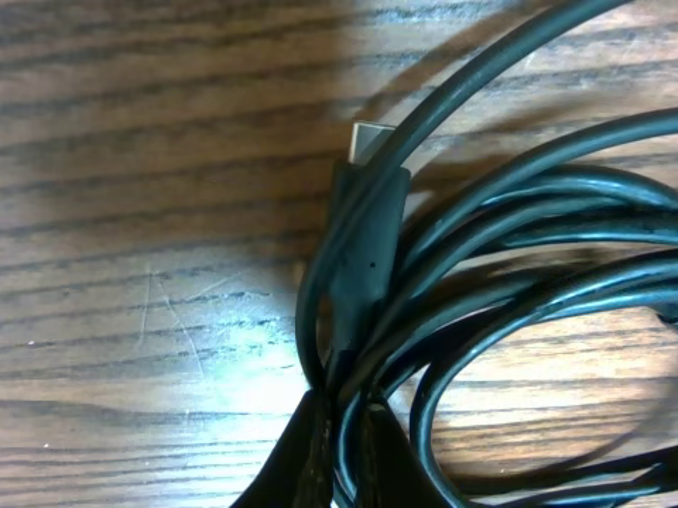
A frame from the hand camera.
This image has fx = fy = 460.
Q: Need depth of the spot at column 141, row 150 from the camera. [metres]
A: I'd estimate 0.083 m.
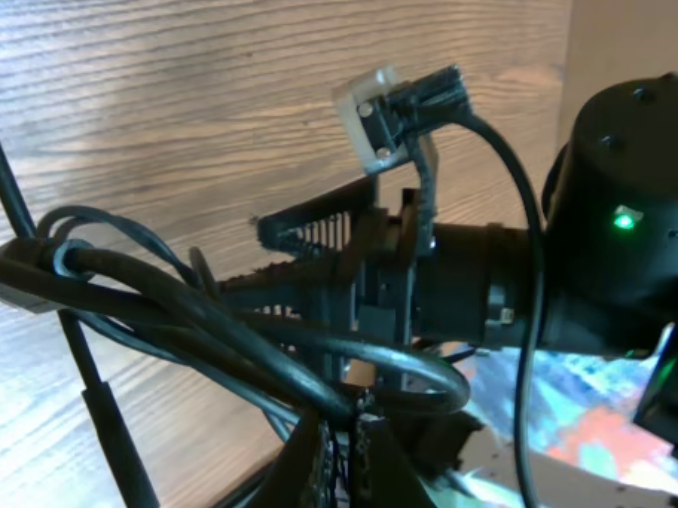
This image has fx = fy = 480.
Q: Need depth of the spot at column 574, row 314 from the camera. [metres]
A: I'd estimate 0.200 m.
